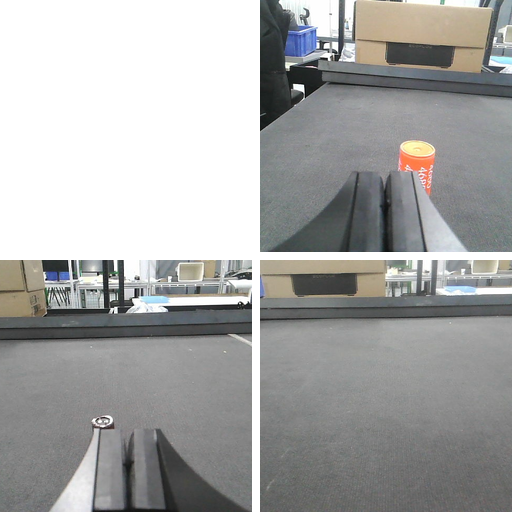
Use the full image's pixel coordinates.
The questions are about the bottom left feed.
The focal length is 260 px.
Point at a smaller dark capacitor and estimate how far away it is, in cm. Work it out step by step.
Position in the image: (102, 422)
Endpoints: (91, 421), (113, 421)
Size in the image = 113 − 91 = 22 px
Physical size ≈ 3.5 cm
Depth = focal length × physical size ÷ size in the image = 260 × 3.5 ÷ 22 = 41.4 cm
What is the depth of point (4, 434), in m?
0.416
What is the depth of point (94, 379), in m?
0.615
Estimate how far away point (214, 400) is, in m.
0.504
